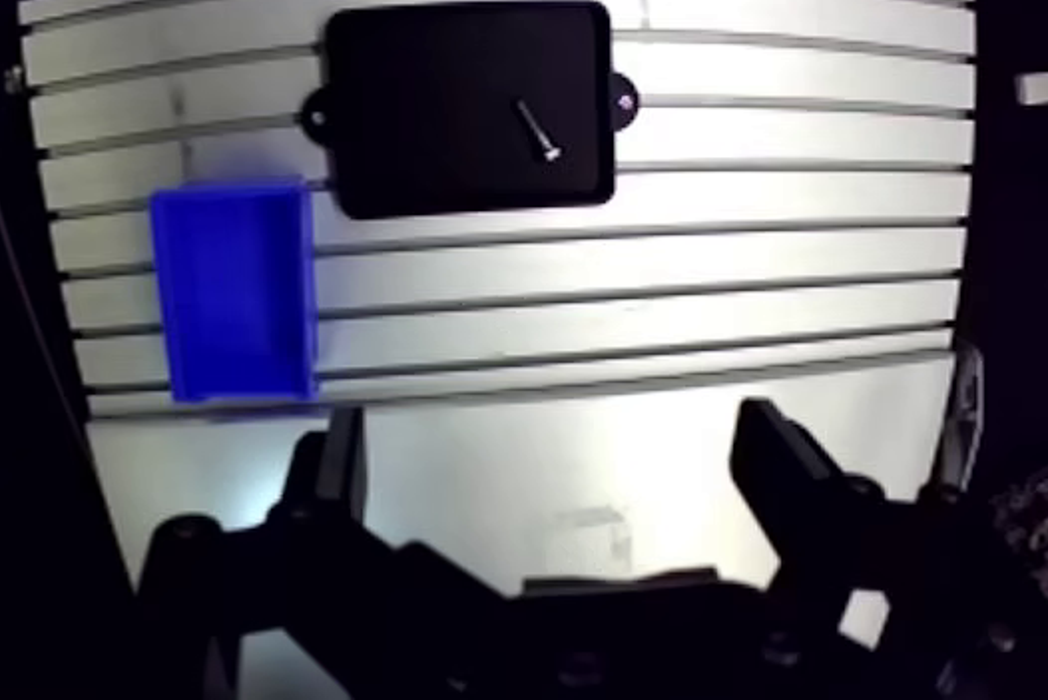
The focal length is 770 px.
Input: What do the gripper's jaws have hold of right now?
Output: Nothing, they're open and empty.
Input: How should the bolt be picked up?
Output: Grip it gently across the middle of its shaft and lift it straight up.
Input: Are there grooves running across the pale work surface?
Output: Yes, several.
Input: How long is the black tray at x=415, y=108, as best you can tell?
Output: 9.6 in
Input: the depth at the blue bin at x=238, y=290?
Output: 22.4 in
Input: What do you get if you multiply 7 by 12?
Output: Seven times twelve is 84.
